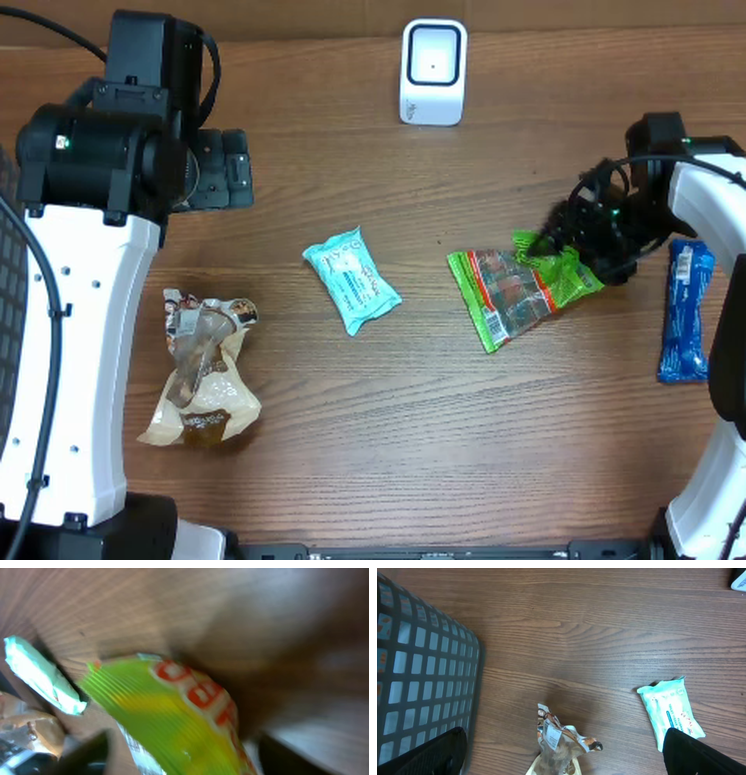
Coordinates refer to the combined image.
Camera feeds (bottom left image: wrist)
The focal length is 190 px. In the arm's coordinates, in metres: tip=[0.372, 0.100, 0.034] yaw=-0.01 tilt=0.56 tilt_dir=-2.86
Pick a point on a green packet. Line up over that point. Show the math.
Green packet: at (172, 711)
Spot straight below the gripper: (216, 691)
Offset right in the picture ≈ -0.002 m
Offset up in the picture ≈ 0.023 m (measured in the arm's xy plane; from this camera angle, the point appears below the landing spot)
Picture right, in the arm's axes = (cos(yaw), sin(yaw)) = (cos(-0.01), sin(-0.01)) = (1.000, -0.010)
Picture up, in the arm's axes = (-sin(yaw), cos(yaw)) = (0.010, 1.000)
Move = offset right × picture right + offset up × picture up = -0.002 × (1.000, -0.010) + 0.023 × (0.010, 1.000) = (-0.002, 0.023) m
Target = tip + move = (0.372, 0.100) + (-0.002, 0.023) = (0.370, 0.123) m
Length of the move = √((-0.002)² + 0.023²) = 0.023 m
Lined up already (within 0.02 m)? 0.023 ≥ 0.02, so no
